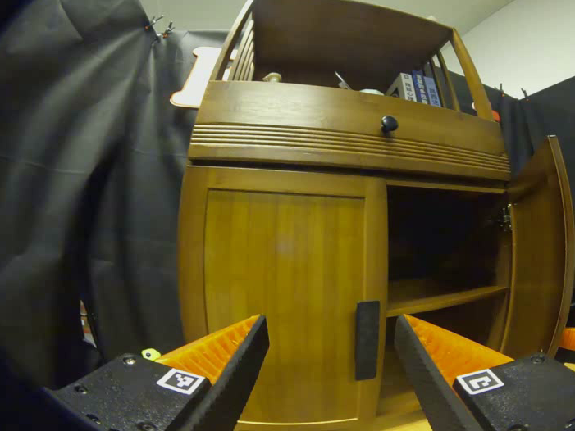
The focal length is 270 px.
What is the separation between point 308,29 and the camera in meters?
0.539

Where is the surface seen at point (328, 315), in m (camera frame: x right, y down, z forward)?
(0.046, 0.141, 0.299)

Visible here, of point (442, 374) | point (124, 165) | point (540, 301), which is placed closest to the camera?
point (442, 374)

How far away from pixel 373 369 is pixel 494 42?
6.337ft

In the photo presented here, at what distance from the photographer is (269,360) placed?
288mm

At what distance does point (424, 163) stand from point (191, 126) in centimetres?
64.2

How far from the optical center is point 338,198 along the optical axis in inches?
12.38

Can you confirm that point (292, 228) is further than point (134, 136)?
No

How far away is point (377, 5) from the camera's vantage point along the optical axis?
41.5 cm

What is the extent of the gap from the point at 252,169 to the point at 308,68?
62.1 cm

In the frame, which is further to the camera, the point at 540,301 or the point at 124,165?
the point at 124,165

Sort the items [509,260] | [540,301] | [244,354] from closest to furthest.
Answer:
1. [244,354]
2. [540,301]
3. [509,260]

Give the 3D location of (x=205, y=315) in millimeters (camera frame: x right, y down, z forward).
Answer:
(-103, 136, 288)

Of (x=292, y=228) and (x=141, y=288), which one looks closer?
(x=292, y=228)

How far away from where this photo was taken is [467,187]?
33.9 cm

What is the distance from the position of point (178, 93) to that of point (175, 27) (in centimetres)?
46.7

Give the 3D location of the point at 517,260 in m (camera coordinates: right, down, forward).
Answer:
(0.381, 0.099, 0.312)

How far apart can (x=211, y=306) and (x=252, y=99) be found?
1.013 feet

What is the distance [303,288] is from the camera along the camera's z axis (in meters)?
0.300

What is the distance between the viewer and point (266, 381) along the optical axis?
0.934ft

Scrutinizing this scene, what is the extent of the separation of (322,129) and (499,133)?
1.153 feet

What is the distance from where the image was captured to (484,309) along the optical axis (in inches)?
15.34

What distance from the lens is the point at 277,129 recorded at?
32.2cm
